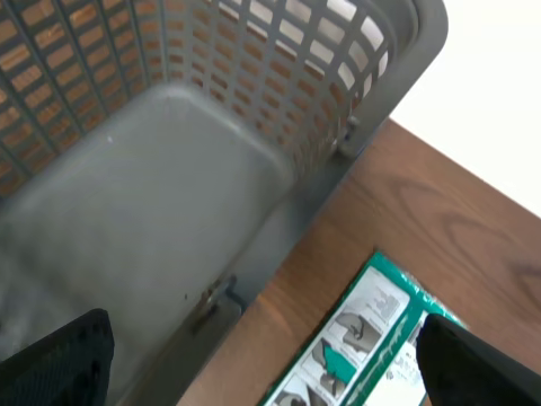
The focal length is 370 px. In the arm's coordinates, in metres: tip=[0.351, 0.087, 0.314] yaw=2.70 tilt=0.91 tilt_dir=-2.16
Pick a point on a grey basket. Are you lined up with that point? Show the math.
Grey basket: at (291, 72)
Spot straight below the gripper: (209, 366)
Error right in the image ≈ 0.056 m
Error up in the image ≈ 0.268 m
Image right, in the arm's axes = (cos(yaw), sin(yaw)) = (cos(2.70), sin(2.70)) = (-0.904, 0.427)
Image up, in the arm's axes = (-sin(yaw), cos(yaw)) = (-0.427, -0.904)
Move = error right × image right + error up × image up = 0.056 × (-0.904, 0.427) + 0.268 × (-0.427, -0.904) = (-0.165, -0.218) m
Target = tip + move = (0.351, 0.087) + (-0.165, -0.218) = (0.186, -0.131) m
Length of the move = √((-0.165)² + (-0.218)²) = 0.273 m
Lined up (within 0.02 m)? 0.273 ≥ 0.02, so no
